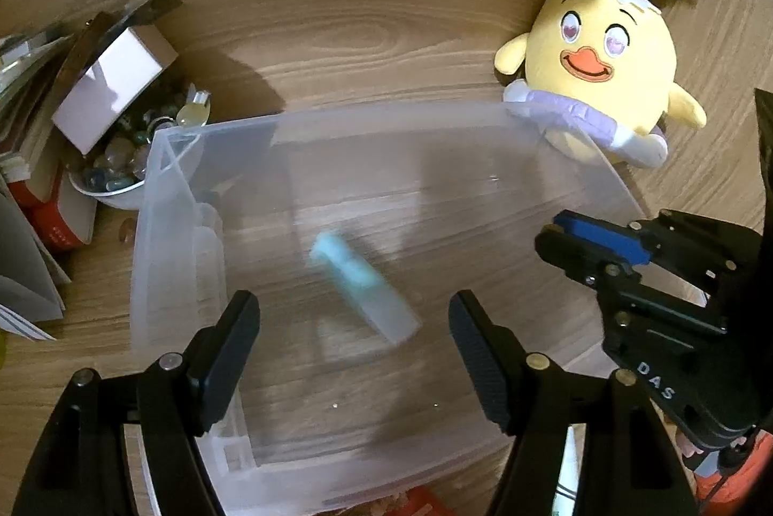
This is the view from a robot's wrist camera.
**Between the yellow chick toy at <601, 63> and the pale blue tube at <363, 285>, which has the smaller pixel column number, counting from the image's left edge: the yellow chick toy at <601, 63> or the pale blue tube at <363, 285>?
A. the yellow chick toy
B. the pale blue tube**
B

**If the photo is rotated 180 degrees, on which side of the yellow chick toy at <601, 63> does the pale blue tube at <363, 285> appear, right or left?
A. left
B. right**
B

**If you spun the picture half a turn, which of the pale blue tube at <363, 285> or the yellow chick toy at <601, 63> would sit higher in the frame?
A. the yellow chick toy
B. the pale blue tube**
B

